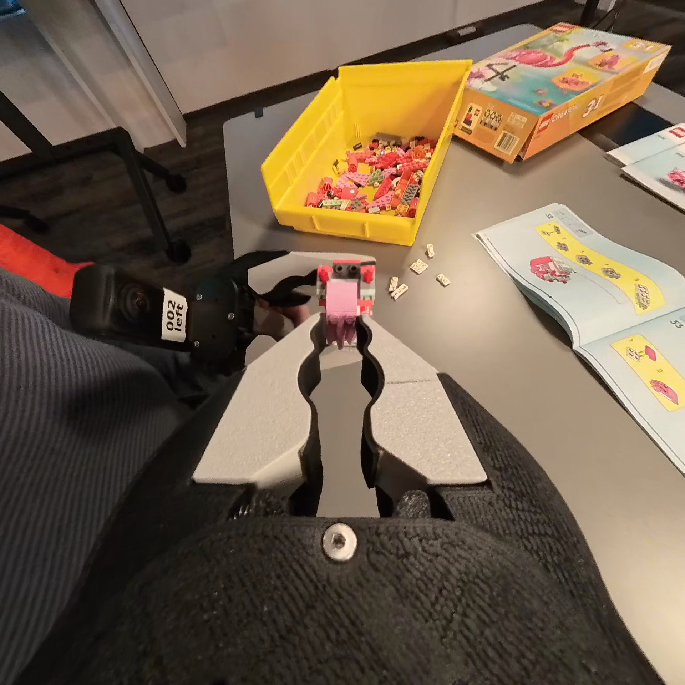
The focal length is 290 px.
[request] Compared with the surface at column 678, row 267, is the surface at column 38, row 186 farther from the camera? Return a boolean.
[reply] True
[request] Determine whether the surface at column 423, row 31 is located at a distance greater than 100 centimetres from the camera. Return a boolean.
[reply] True
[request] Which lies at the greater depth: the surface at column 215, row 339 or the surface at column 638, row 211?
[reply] surface at column 638, row 211
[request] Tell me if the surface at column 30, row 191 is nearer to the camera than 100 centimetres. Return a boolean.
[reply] False
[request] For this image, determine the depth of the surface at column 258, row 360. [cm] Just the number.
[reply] 10.2
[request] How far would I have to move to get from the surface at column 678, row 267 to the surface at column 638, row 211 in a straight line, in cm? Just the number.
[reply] 9.4
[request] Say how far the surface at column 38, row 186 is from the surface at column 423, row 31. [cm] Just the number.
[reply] 327.9
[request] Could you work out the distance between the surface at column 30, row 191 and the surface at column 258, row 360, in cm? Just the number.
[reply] 338.6
